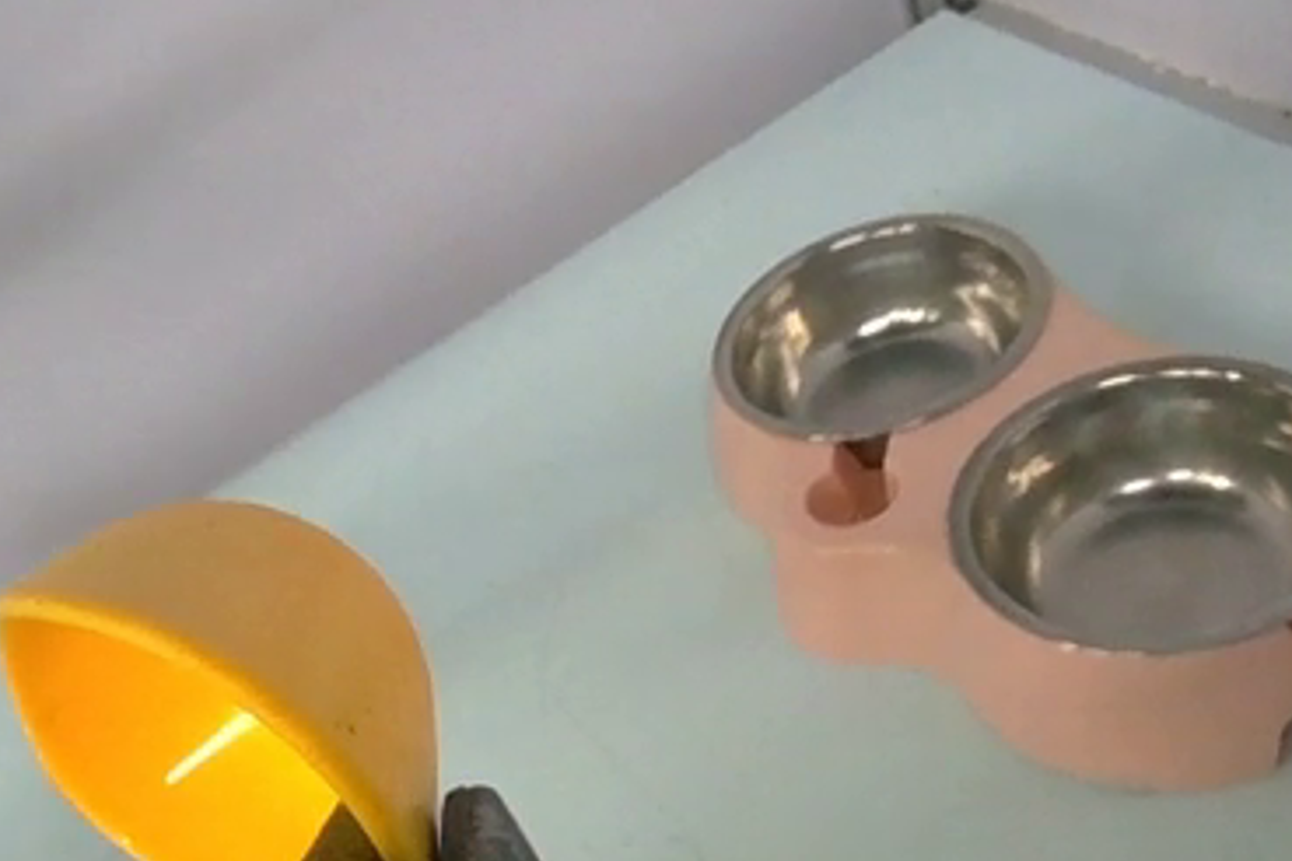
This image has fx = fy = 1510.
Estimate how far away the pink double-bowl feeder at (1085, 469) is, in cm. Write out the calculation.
Real size ~ 14.9 cm
Opposite edges: (971, 701), (1149, 340)
Size in the image = sqrt((1149 - 971)**2 + (701 - 340)**2) = 402 px
Depth = focal length * real size / size in the image = 1510 * 14.9 / 402 = 56.0 cm
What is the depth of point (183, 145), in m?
0.764
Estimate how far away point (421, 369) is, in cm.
82.3
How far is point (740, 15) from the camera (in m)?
0.838
